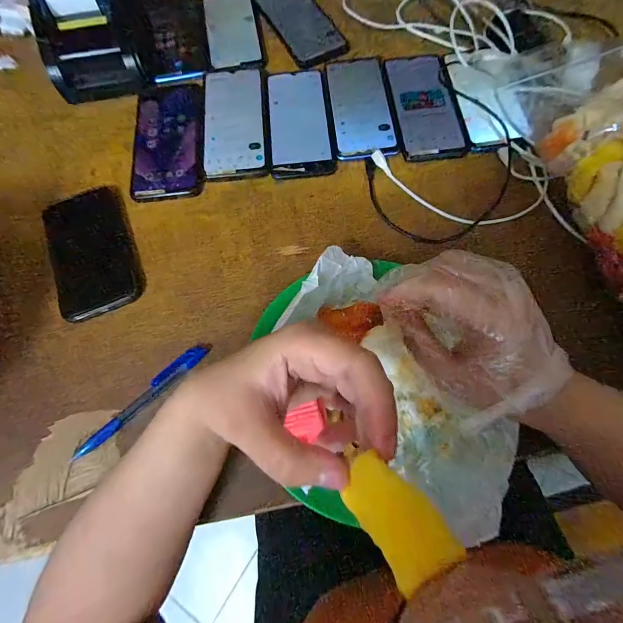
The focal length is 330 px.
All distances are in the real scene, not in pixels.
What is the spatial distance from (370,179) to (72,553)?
0.407m

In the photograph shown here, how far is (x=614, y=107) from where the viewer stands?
292 millimetres

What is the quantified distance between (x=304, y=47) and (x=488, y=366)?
1.611ft

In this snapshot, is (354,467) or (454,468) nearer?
(354,467)

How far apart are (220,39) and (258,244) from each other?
32.4 centimetres

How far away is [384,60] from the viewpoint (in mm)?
437

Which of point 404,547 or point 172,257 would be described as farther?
point 172,257

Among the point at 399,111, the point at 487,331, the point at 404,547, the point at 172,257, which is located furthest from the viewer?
the point at 399,111

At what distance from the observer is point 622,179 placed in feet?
0.905

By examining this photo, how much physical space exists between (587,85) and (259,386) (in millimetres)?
524

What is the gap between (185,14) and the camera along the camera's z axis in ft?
1.558

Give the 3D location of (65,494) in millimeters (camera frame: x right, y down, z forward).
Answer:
(-210, 155, 281)

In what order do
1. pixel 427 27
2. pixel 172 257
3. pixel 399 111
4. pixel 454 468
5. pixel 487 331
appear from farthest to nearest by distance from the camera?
pixel 427 27
pixel 399 111
pixel 172 257
pixel 454 468
pixel 487 331

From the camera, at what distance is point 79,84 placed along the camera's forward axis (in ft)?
1.377

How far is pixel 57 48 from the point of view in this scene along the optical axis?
39.7cm

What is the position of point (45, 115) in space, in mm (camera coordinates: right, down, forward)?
(-340, -251, 422)

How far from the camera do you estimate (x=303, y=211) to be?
0.368 metres

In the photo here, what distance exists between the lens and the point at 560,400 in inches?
12.67

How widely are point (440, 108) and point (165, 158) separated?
0.334 meters

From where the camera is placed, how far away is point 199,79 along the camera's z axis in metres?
0.426

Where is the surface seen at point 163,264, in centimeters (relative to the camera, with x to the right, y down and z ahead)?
(-15.6, -4.9, 34.9)

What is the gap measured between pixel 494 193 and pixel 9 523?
551 mm
